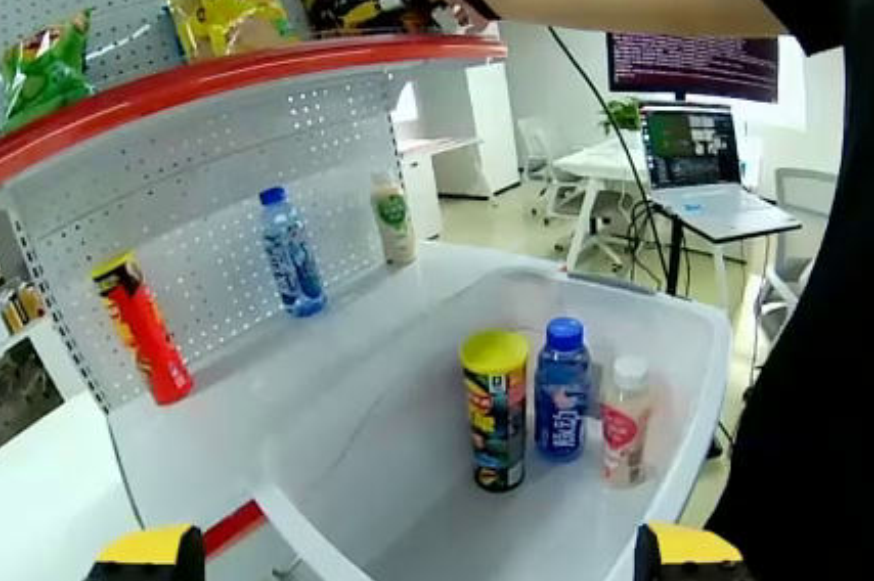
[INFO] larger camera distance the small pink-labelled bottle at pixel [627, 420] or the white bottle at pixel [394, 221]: white bottle
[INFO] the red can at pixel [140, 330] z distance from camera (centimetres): 47
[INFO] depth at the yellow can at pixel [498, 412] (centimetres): 44
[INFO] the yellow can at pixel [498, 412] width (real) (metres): 0.06
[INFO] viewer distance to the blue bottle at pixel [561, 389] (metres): 0.46
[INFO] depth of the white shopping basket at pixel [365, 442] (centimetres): 42
